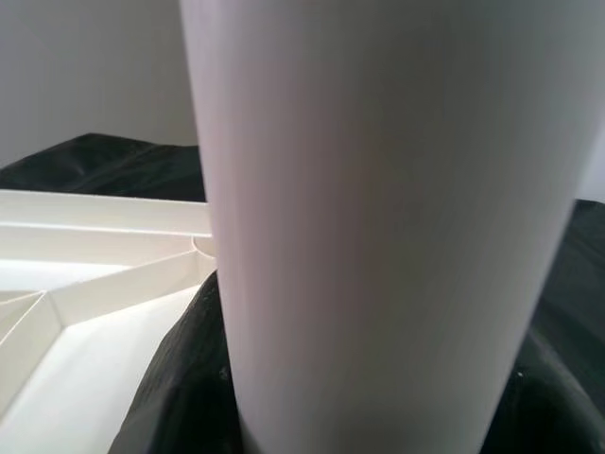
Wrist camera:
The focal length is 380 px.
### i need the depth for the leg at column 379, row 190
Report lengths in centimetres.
It's roughly 4.8 cm from the lens.

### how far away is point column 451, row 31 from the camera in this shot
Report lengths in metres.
Depth: 0.041 m.

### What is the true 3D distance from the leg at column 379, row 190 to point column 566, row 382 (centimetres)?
Best guess: 4.5 cm.

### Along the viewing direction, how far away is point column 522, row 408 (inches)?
It's roughly 2.4 in from the lens.

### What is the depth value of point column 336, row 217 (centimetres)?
Approximately 5.0 cm.

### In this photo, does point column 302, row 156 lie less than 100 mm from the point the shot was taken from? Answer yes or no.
yes

